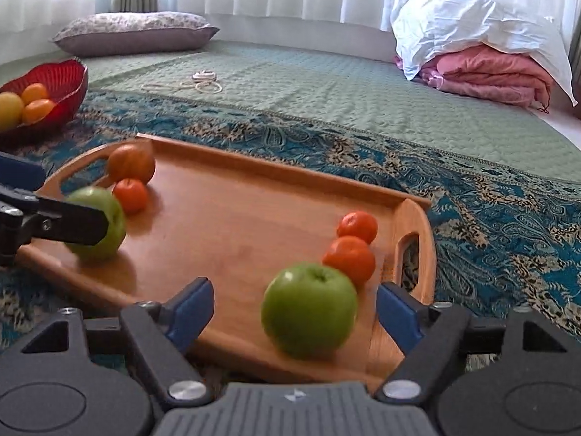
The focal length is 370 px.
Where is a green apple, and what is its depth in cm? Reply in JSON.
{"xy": [310, 303], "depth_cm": 19.5}
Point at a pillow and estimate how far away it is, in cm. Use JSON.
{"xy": [102, 34], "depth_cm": 116.8}
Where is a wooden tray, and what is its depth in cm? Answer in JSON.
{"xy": [230, 218], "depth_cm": 34.4}
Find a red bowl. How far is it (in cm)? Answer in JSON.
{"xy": [64, 79], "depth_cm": 56.5}
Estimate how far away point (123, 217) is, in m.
0.269
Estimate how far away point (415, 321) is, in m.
0.099
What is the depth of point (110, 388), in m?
0.053
